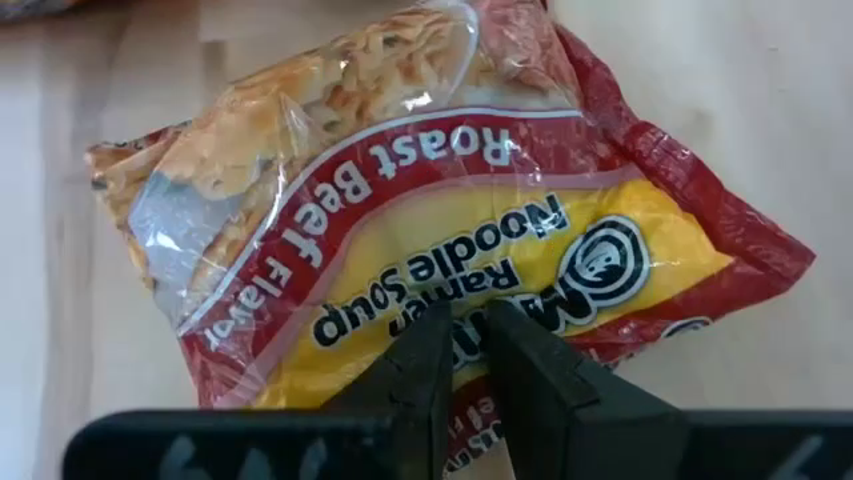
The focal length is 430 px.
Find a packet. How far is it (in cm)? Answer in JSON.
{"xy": [431, 166], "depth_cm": 9.3}
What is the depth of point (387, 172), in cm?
9.3
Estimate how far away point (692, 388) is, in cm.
11.0
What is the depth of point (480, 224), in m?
0.094
